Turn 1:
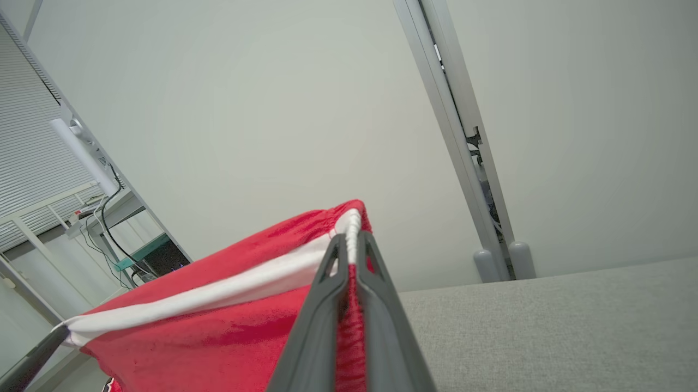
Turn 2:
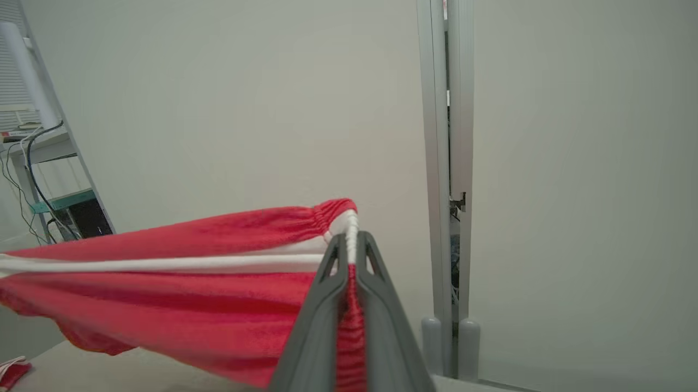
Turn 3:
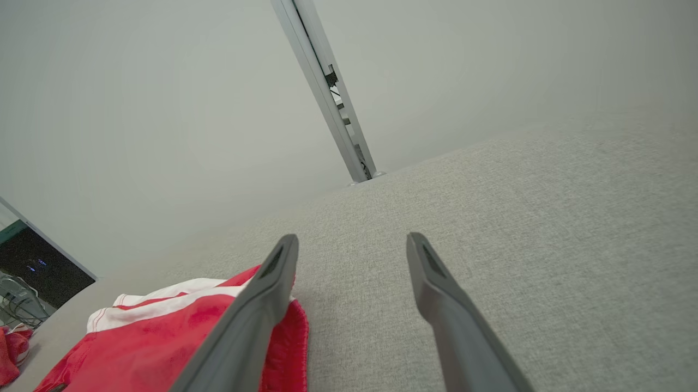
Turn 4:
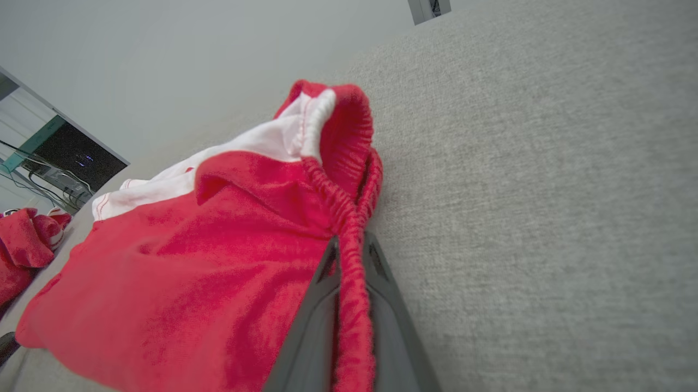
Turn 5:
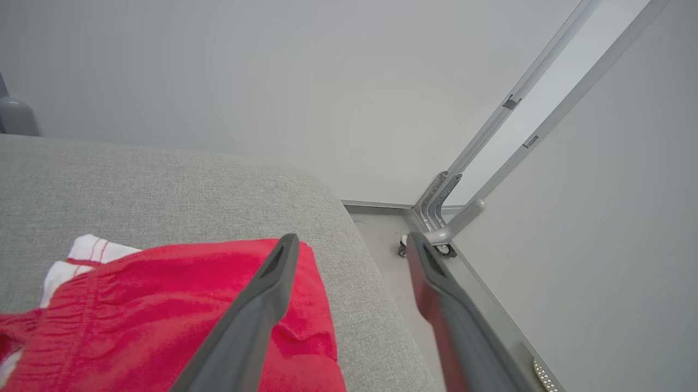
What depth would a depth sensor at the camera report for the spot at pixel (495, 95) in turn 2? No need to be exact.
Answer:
35 cm
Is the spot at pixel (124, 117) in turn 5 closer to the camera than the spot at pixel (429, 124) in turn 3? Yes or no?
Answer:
yes
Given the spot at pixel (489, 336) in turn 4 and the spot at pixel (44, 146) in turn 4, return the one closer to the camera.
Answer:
the spot at pixel (489, 336) in turn 4
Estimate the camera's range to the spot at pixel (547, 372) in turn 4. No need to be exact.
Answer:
6 cm
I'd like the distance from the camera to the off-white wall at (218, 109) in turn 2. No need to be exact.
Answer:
51 cm
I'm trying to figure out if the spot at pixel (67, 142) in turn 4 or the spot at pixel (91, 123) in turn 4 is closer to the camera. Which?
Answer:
the spot at pixel (91, 123) in turn 4
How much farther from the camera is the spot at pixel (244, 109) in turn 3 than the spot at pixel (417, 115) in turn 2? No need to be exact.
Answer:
17 cm
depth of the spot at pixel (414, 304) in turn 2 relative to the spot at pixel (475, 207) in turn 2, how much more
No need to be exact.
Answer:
11 cm
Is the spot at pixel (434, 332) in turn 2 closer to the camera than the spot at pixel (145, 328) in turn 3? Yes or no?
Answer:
no
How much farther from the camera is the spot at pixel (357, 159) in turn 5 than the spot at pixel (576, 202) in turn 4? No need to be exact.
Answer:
56 cm
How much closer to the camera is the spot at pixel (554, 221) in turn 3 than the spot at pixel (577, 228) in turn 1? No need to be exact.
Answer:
26 cm
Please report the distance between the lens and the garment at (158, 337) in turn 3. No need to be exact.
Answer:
22 cm
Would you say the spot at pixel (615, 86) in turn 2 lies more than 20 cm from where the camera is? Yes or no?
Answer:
yes
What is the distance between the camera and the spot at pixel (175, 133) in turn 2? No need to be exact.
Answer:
56 cm
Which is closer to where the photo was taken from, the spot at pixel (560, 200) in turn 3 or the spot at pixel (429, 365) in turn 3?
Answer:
the spot at pixel (429, 365) in turn 3
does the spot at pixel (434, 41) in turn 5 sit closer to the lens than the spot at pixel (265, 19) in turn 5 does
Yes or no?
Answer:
no
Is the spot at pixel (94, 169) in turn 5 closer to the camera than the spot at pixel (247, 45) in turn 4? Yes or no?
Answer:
yes
